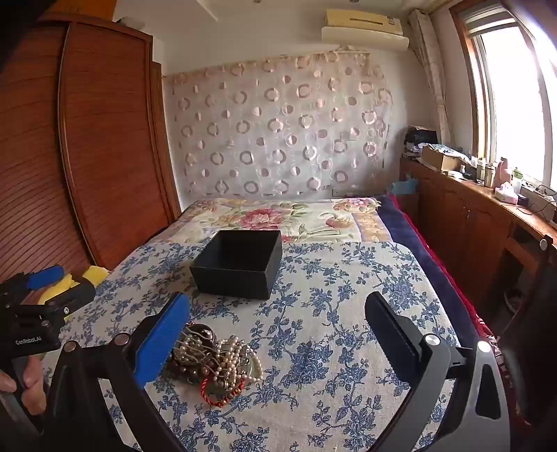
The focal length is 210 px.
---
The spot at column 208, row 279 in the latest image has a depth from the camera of 324 mm.
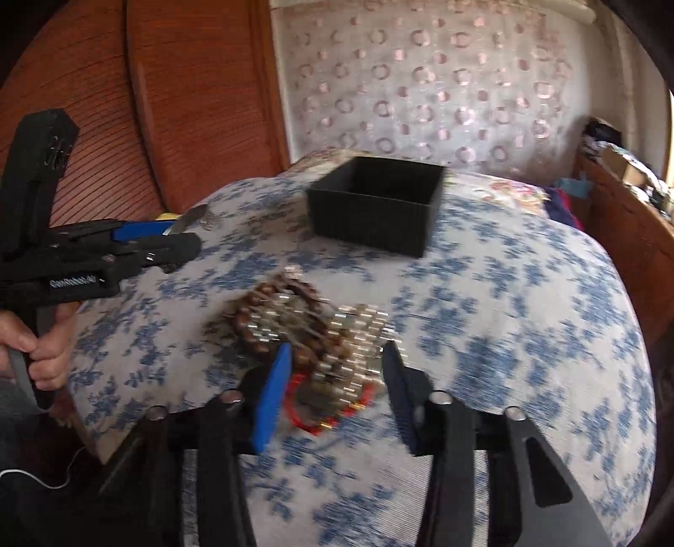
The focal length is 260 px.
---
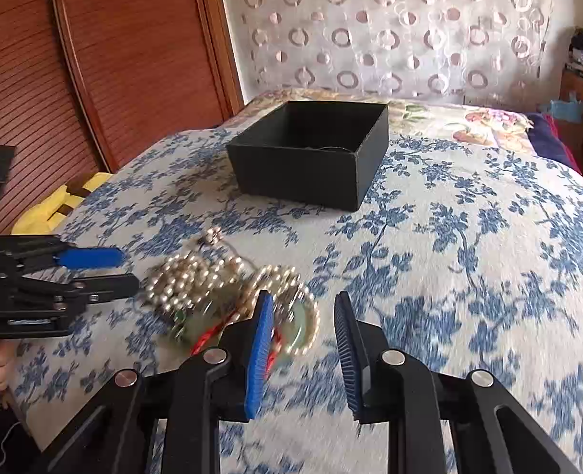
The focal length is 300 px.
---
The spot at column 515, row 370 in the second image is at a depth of 143 mm.
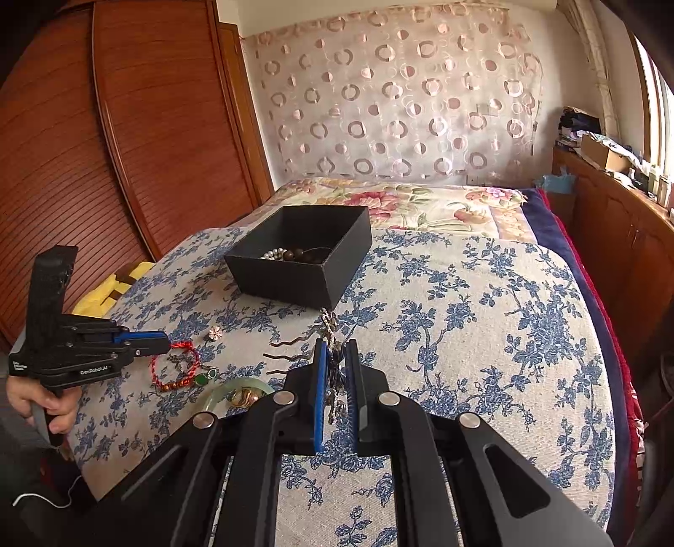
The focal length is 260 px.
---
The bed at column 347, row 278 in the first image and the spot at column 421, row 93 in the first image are 2393 mm apart.
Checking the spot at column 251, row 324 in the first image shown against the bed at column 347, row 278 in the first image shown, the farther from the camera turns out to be the bed at column 347, row 278 in the first image shown.
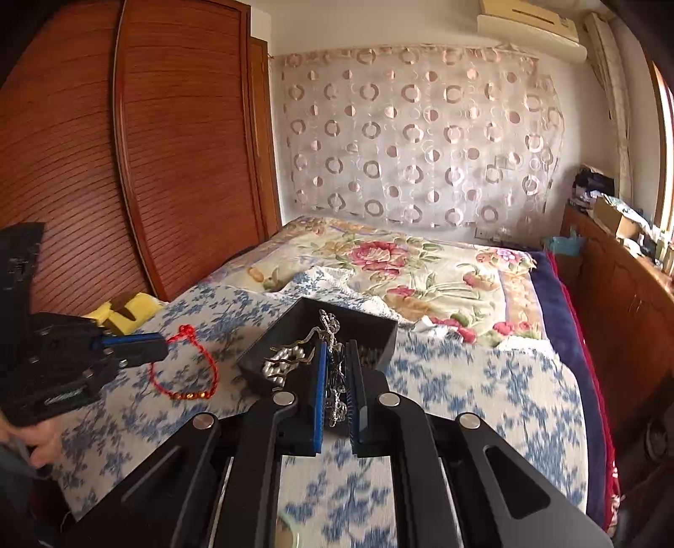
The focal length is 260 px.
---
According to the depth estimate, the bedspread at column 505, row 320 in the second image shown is 175 mm from the camera.
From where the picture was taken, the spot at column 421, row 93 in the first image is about 1496 mm away.
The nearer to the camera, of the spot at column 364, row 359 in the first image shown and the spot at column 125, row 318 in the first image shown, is the spot at column 364, row 359 in the first image shown.
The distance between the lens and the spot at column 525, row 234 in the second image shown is 258 mm.
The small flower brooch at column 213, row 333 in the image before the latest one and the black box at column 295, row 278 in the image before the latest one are 105 mm apart.
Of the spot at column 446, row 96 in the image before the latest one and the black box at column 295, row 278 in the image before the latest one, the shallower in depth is the black box at column 295, row 278 in the image before the latest one.
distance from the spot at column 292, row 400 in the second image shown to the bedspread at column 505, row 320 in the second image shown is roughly 171 mm
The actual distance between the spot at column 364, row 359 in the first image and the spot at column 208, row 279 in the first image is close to 255 mm.
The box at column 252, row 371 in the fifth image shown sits 231 mm from the camera.
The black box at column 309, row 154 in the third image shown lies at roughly 230 mm from the camera.
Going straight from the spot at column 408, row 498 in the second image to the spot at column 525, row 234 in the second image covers 310 mm.
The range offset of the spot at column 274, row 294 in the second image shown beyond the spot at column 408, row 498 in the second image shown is 94 mm.
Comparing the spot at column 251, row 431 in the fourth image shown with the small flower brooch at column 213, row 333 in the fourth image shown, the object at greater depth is the small flower brooch at column 213, row 333 in the fourth image shown.
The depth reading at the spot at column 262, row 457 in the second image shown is 122 mm.
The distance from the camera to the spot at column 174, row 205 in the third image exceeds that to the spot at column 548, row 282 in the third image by 157 mm.
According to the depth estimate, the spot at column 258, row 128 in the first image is 1941 mm from the camera.
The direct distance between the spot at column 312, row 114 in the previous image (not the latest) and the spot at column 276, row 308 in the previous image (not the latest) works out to 2109 mm.
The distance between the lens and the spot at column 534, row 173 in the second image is 1451 mm.
